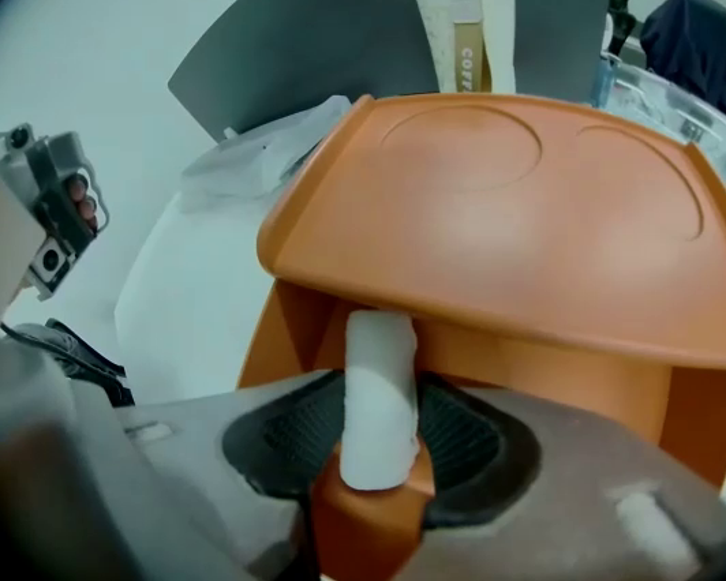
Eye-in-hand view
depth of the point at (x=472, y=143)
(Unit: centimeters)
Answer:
roughly 7.5 cm
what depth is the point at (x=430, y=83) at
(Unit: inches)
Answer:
roughly 7.8 in
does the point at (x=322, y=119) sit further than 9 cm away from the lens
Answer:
yes
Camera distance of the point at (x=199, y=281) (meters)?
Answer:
roughly 0.229 m
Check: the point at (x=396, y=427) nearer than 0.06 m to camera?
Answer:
no
